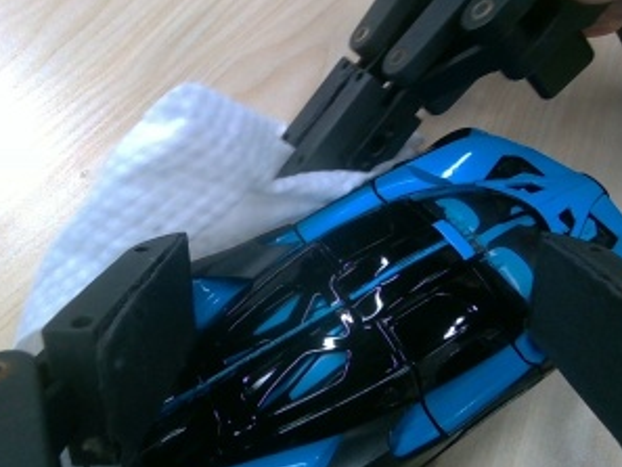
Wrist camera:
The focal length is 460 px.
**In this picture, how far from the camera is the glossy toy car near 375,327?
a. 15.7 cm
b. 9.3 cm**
b

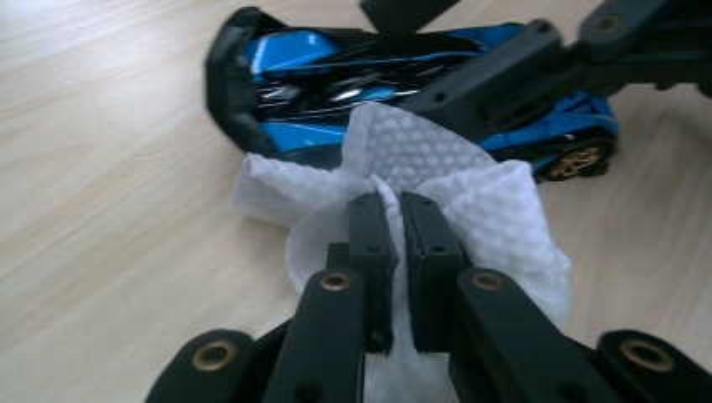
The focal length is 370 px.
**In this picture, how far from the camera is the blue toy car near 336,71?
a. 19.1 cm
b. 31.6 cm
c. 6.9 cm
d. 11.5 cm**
d

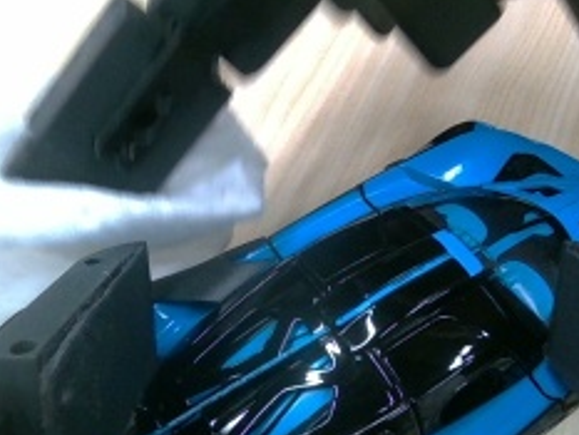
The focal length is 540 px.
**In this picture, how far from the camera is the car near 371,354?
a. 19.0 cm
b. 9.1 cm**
b

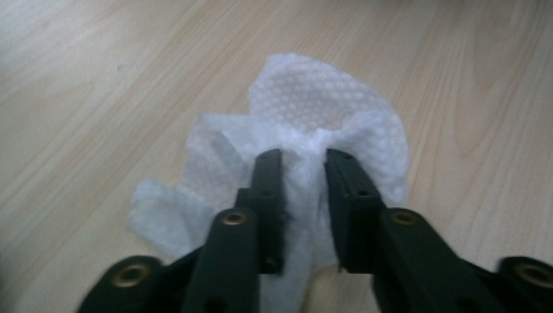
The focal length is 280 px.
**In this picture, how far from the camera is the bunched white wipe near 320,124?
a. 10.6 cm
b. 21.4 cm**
a

